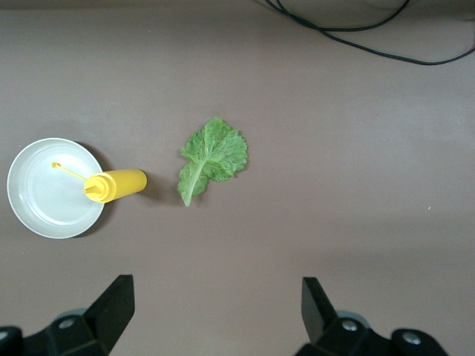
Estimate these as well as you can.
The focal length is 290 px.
### I'm the arm. In my wrist camera, how far is the leaf at (213, 157) above or below where I'm pointing? Tell me briefly.
Should be 5.6 cm up.

### camera to the leaf at (213, 157) distance pls
Tell me briefly.
About 54.5 cm.

### Measure the sideways offset of the leaf at (213, 157) from the jaws. Tell me briefly.
Should be 3.5 cm to the left.

